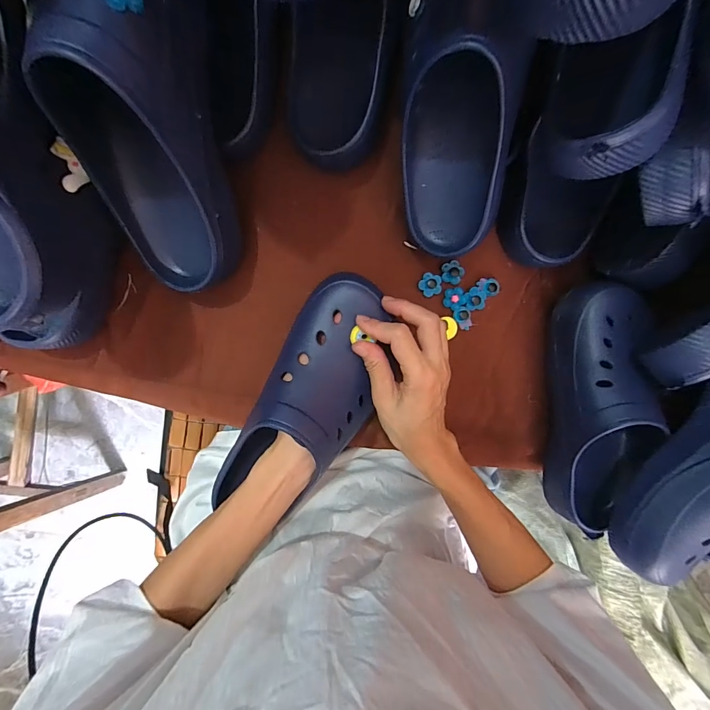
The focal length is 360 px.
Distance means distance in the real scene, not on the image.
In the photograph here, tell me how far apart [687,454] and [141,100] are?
19.88 inches

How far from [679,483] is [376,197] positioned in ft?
1.28

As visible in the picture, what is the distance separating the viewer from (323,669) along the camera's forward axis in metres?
0.20

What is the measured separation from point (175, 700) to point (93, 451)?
1.01 meters

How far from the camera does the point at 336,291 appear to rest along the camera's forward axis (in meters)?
0.32

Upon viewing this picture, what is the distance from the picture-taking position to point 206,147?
0.917 ft

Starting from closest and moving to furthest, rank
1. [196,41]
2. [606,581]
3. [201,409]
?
[196,41], [201,409], [606,581]

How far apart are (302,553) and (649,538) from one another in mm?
315

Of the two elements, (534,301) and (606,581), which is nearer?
(534,301)

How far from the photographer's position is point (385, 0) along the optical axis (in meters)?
0.28

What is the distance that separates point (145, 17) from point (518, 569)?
19.95 inches

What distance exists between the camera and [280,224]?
0.37 meters

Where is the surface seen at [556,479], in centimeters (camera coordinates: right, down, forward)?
(22.2, 13.7, 39.8)

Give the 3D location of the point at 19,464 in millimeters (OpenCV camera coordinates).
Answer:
(-761, 249, 819)

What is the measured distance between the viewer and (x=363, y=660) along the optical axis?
0.681 feet

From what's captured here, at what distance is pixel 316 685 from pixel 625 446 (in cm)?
38.6

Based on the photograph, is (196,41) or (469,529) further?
(469,529)

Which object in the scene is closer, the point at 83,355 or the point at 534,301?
the point at 83,355

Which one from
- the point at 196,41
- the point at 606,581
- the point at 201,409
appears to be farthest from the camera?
the point at 606,581

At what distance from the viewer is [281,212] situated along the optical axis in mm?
367

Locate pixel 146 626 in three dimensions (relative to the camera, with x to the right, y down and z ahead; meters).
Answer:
(-0.160, 0.208, 0.277)

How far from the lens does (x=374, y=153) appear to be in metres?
0.36

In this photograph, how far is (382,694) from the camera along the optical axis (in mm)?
191
